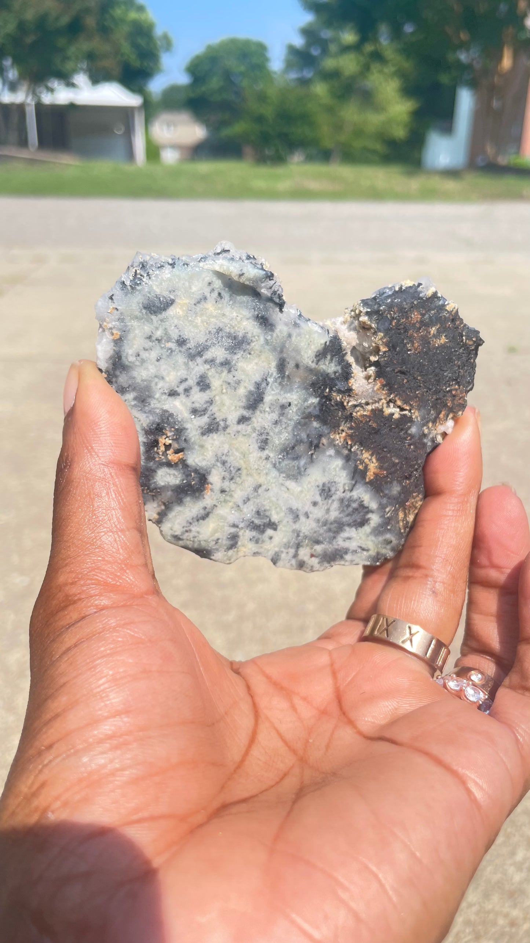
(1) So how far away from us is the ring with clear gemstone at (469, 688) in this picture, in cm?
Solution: 20.8 cm
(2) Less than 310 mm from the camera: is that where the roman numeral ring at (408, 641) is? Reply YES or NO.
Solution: YES
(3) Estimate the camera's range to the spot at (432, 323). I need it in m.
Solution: 0.215 m
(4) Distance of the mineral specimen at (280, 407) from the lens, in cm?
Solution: 21.4 cm
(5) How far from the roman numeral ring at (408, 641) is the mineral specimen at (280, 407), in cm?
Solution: 6.6 cm
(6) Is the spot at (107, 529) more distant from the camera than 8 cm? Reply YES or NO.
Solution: YES
